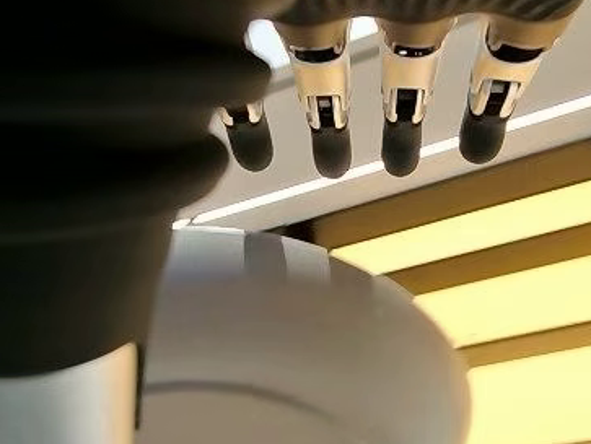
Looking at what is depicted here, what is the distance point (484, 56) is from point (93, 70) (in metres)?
0.101

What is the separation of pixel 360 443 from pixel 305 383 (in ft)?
0.108

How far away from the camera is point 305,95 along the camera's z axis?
14.5 centimetres

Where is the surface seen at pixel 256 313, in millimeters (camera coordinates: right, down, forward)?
(-12, 27, 154)

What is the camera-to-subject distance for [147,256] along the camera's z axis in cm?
6.8

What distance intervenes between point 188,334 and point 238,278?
0.022 metres

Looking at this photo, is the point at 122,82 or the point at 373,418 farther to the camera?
the point at 373,418

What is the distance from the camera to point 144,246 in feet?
0.217

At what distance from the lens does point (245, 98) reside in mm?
67

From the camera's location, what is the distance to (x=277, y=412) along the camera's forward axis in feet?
0.525

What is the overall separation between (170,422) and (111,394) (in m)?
0.089

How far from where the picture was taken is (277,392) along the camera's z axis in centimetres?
15.5

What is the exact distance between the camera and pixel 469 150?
0.504ft

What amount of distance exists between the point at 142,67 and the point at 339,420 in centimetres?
13.6

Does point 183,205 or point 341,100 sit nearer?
point 183,205

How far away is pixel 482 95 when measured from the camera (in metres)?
0.142

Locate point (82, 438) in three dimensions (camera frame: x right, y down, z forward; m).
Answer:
(-0.037, 0.037, 0.088)

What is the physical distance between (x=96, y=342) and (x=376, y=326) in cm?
10.6

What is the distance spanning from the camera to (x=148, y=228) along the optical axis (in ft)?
0.210

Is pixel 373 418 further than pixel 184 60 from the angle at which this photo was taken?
Yes

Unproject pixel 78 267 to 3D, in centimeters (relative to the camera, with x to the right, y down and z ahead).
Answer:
(-2.5, 0.6, 6.2)
